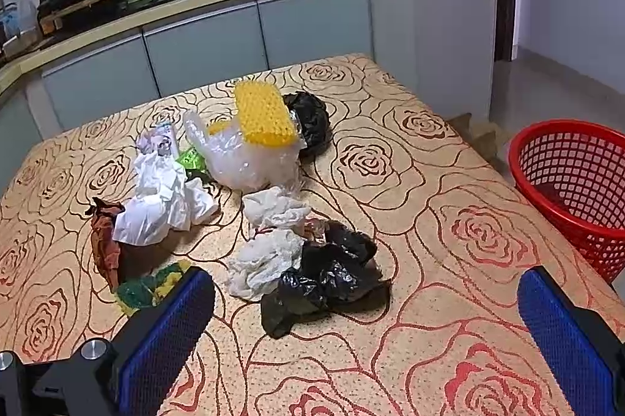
open gripper how much for the trash seen at x=270, y=206? Answer in centimetres.
Answer: About 5.3 centimeters
